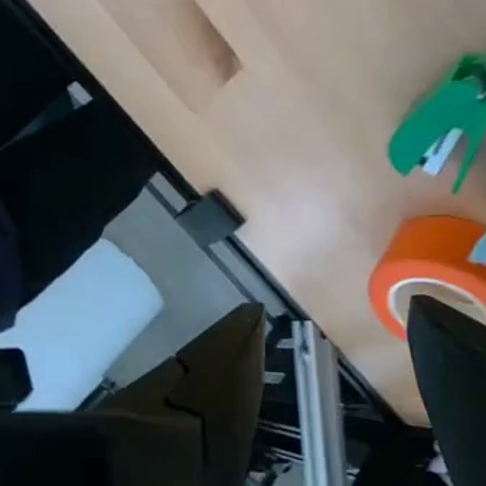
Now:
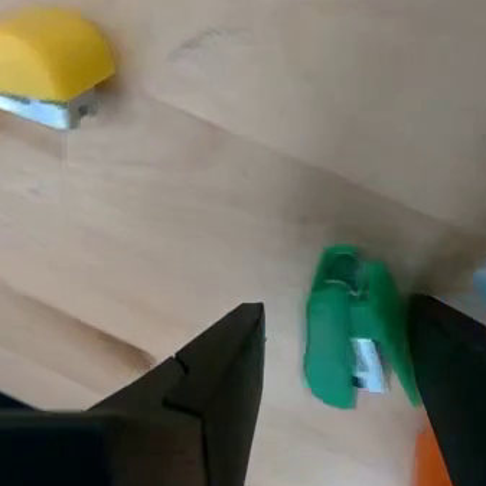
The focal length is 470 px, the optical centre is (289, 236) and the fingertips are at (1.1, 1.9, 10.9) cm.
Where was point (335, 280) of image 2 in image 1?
[474, 80]
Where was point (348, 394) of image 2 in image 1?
[410, 166]
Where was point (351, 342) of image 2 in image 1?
[451, 128]
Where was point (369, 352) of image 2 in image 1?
[451, 141]
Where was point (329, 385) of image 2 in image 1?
[404, 156]
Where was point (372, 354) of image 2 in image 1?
[451, 143]
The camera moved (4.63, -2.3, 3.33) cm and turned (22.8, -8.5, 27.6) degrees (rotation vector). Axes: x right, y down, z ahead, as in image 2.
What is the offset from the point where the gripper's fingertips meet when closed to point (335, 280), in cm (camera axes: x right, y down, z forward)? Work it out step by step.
In image 1: (474, 80)
Lens distortion: small
Without the rotation = (474, 80) rotated by (-22.8, 8.5, -27.6) degrees = (488, 181)
Shift in x = 488 - 335 = 153 px
Pixels from centre = 488 - 289 = 199 px
Depth = (focal length * move right - pixels from centre * move ahead) / shift = (470 * 4.63 - 199 * 3.33) / 153 = (2176.1 - 662.67) / 153 = 1513.43 / 153 = 9.9 cm
Right of the camera = (x - centre x) * depth / focal length = (335 - 289) * 9.9 / 470 = 1.0 cm
Down from the camera = (y - centre y) * depth / focal length = (280 - 236) * 9.9 / 470 = 0.9 cm
From the fingertips = (right, down, depth) - fingertips = (1.0, 0.9, 9.9) - (1.1, 1.9, 10.9) = (-0.1, -1.0, -1.0) cm
Between the fingers? maybe
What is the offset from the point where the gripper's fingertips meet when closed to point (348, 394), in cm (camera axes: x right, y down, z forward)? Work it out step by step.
In image 1: (410, 166)
Lens distortion: small
Without the rotation = (410, 166) rotated by (-22.8, 8.5, -27.6) degrees = (482, 281)
Shift in x = 482 - 348 = 134 px
Pixels from centre = 482 - 289 = 193 px
Depth = (focal length * move right - pixels from centre * move ahead) / shift = (470 * 4.63 - 193 * 3.33) / 134 = (2176.1 - 642.69) / 134 = 1533.41 / 134 = 11.4 cm
Right of the camera = (x - centre x) * depth / focal length = (348 - 289) * 11.4 / 470 = 1.4 cm
Down from the camera = (y - centre y) * depth / focal length = (394 - 236) * 11.4 / 470 = 3.8 cm
From the fingertips = (right, down, depth) - fingertips = (1.4, 3.8, 11.4) - (1.1, 1.9, 10.9) = (0.3, 1.9, 0.5) cm
Between the fingers? no
